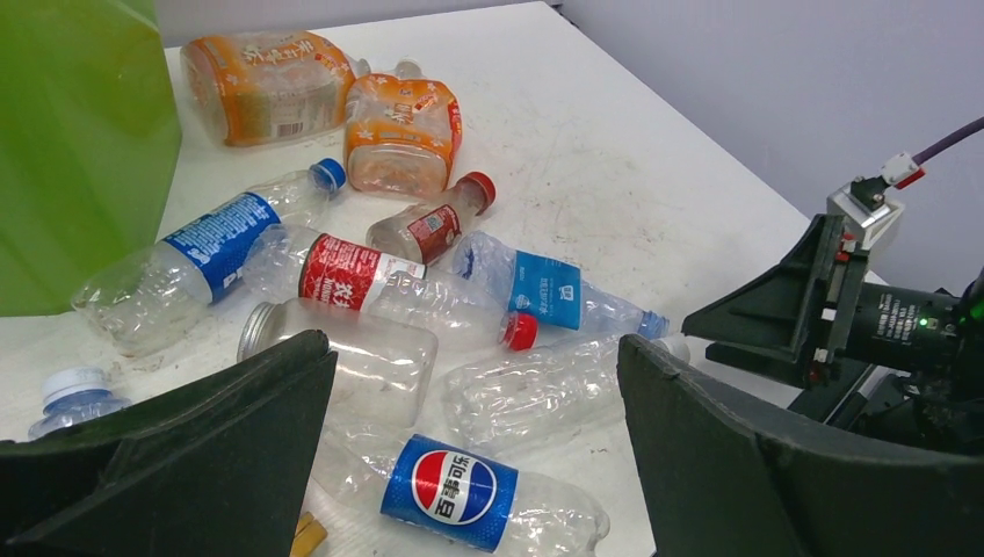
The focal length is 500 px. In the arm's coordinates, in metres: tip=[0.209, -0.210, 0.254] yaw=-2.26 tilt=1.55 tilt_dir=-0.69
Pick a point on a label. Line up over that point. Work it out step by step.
Label: pixel (453, 487)
Going straight down, the gripper lands at: (397, 513)
Error right in the image: about 0.031 m
Error up in the image: about 0.014 m
Image right, in the arm's axes = (cos(yaw), sin(yaw)) = (cos(-2.26), sin(-2.26)) = (-0.636, -0.772)
Image up, in the arm's axes = (-sin(yaw), cos(yaw)) = (0.772, -0.636)
Move = error right * image right + error up * image up = 0.031 * (-0.636, -0.772) + 0.014 * (0.772, -0.636) = (-0.009, -0.033) m
Target = tip + move = (0.209, -0.210) + (-0.009, -0.033) = (0.200, -0.243) m
Length of the move = sqrt((-0.009)^2 + (-0.033)^2) = 0.034 m
Lined up before the move (within 0.02 m)? 0.034 >= 0.02, so no
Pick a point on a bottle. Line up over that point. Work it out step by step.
Bottle: pixel (142, 302)
Going straight down, the gripper lands at: (397, 513)
Error right in the image: about -0.190 m
Error up in the image: about 0.119 m
Image right, in the arm's axes = (cos(yaw), sin(yaw)) = (cos(-2.26), sin(-2.26)) = (-0.636, -0.772)
Image up, in the arm's axes = (-sin(yaw), cos(yaw)) = (0.772, -0.636)
Move = error right * image right + error up * image up = -0.190 * (-0.636, -0.772) + 0.119 * (0.772, -0.636) = (0.213, 0.071) m
Target = tip + move = (0.209, -0.210) + (0.213, 0.071) = (0.422, -0.139) m
Length of the move = sqrt(0.213^2 + 0.071^2) = 0.225 m
Lined up before the move (within 0.02 m)? 0.225 >= 0.02, so no
